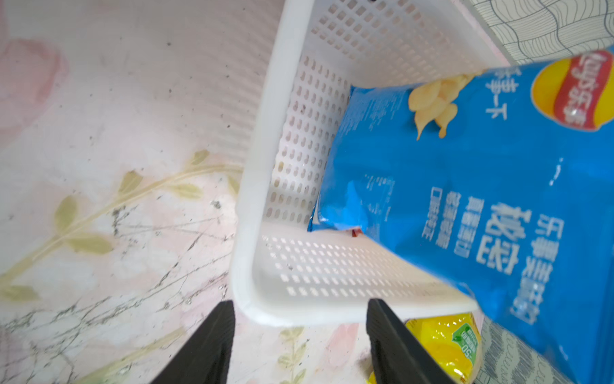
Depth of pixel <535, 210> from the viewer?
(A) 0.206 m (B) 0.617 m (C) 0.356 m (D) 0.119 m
D
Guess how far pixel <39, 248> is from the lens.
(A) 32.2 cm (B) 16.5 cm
B
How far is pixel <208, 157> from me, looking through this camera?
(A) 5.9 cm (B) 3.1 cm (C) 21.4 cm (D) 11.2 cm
C
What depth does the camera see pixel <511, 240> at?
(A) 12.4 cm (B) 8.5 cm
A
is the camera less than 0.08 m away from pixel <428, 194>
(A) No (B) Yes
A
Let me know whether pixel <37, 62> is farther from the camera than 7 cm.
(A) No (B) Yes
B
